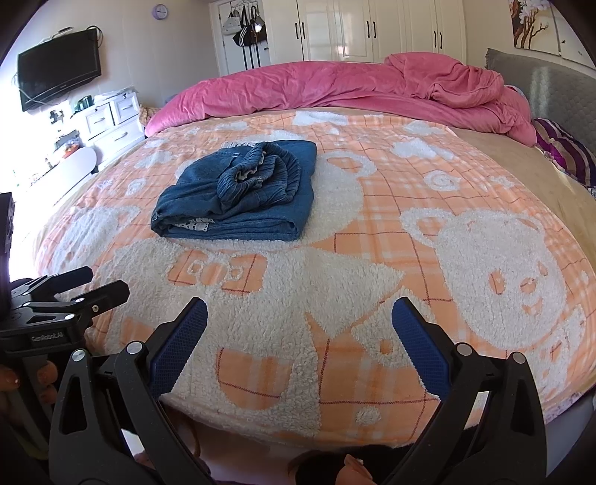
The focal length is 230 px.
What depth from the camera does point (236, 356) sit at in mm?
150

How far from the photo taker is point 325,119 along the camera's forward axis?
53.5cm

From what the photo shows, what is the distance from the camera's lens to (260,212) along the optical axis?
23.5 cm

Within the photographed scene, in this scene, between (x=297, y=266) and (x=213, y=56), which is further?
(x=213, y=56)

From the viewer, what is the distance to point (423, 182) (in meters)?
0.29

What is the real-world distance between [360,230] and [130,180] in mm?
514

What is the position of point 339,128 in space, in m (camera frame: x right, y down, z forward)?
(0.099, -0.260, 0.491)

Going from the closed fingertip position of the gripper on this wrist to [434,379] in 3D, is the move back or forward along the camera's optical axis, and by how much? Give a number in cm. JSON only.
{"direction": "back", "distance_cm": 7.1}

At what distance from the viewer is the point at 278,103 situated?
0.78m

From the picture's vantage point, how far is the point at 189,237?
0.25 meters

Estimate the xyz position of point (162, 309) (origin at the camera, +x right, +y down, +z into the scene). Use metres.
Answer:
(-0.125, 0.066, 0.180)

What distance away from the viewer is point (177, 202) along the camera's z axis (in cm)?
21.6

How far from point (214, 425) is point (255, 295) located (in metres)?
0.12

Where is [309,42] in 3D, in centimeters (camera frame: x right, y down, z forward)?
(14.0, -219.1, 187.4)

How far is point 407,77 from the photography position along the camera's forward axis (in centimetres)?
64.6

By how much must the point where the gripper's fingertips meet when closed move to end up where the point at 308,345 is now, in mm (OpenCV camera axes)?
(7, 38, 20)

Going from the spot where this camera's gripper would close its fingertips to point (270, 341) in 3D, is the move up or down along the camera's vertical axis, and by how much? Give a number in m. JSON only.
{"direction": "down", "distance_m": 0.037}

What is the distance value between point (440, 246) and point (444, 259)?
0.02 meters

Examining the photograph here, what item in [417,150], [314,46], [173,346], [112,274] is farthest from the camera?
[314,46]

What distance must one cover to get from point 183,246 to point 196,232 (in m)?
0.02

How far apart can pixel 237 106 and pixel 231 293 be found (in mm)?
840

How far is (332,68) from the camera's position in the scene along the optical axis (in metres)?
0.72

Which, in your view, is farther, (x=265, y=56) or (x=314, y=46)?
(x=265, y=56)

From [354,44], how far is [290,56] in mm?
745

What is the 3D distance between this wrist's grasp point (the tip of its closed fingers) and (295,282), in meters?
0.06

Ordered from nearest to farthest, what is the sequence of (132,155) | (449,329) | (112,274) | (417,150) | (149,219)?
1. (449,329)
2. (112,274)
3. (149,219)
4. (417,150)
5. (132,155)

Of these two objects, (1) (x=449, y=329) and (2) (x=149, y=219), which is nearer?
(1) (x=449, y=329)
